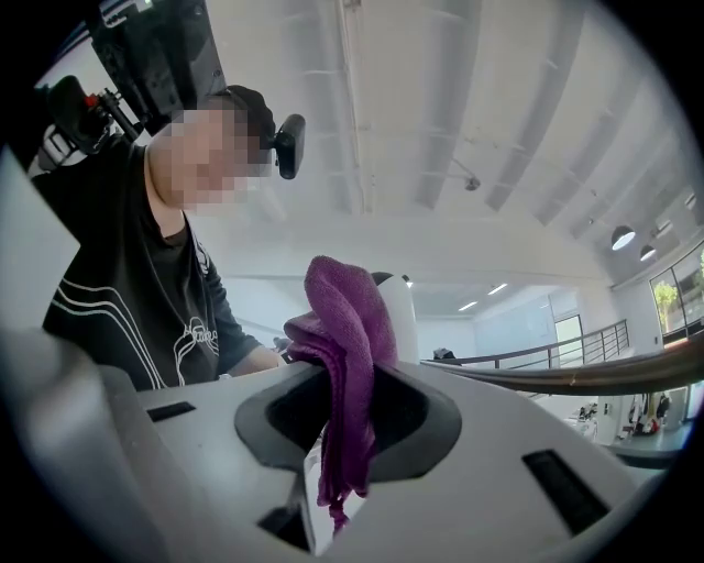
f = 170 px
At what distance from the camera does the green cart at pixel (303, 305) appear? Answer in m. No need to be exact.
No green cart in view, so I can't say.
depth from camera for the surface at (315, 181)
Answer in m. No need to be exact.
2.6 m
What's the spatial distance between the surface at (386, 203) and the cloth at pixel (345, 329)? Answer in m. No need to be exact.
3.4 m
